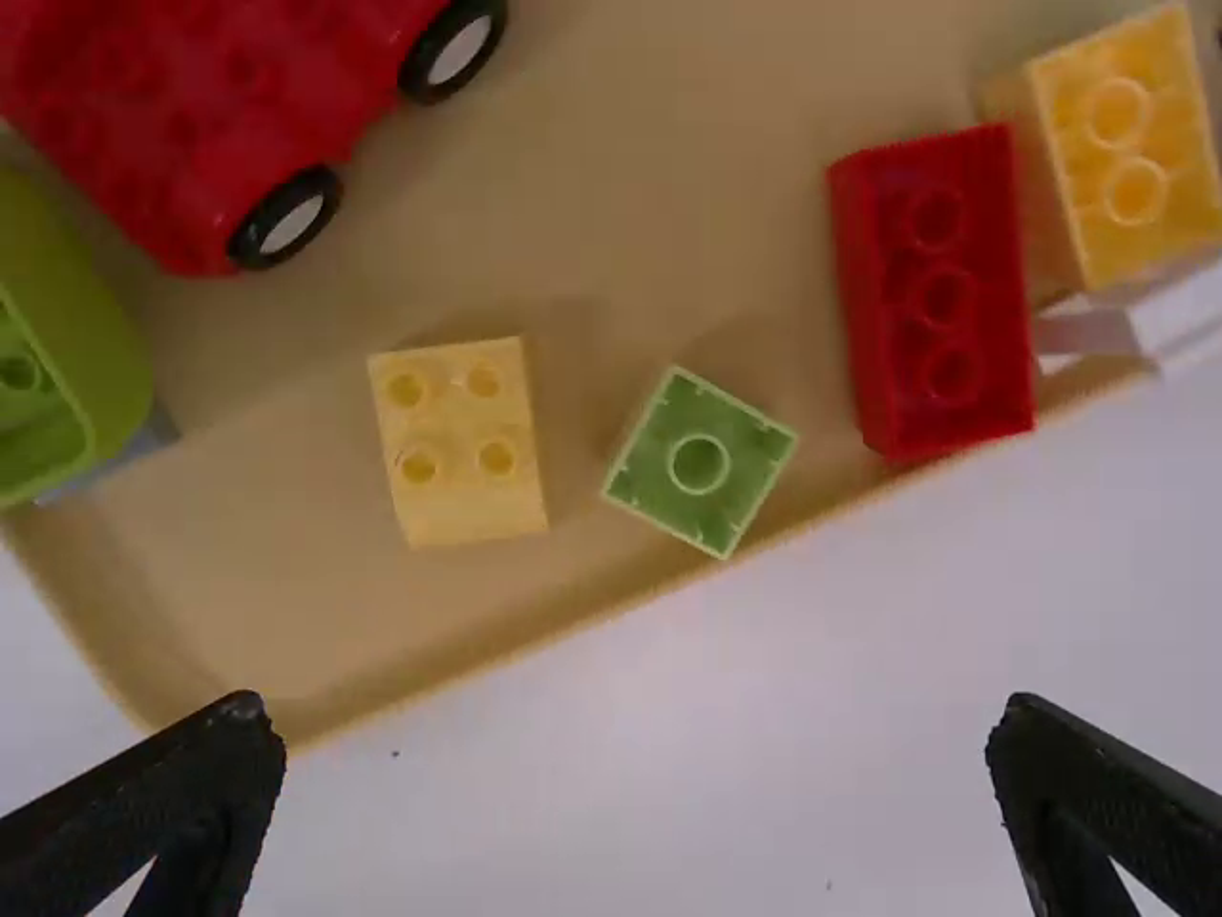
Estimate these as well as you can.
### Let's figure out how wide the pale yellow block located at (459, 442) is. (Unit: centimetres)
Approximately 3 cm

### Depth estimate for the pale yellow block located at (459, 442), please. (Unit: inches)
Approximately 6 in

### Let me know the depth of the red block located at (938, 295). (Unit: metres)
Approximately 0.16 m

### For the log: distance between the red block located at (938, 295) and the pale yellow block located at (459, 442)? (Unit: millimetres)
Approximately 108 mm

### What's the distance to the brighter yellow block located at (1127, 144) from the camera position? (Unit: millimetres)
Approximately 152 mm

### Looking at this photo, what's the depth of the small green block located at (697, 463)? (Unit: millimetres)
Approximately 166 mm

